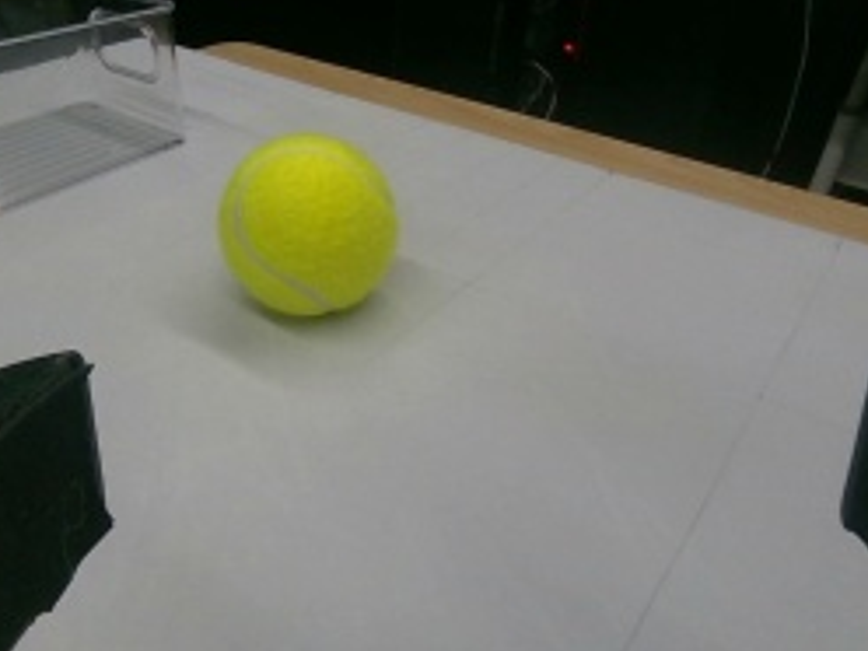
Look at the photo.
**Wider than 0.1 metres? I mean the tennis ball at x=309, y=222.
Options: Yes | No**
No

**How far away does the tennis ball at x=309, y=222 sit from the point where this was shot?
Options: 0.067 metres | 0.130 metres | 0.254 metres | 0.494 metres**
0.254 metres

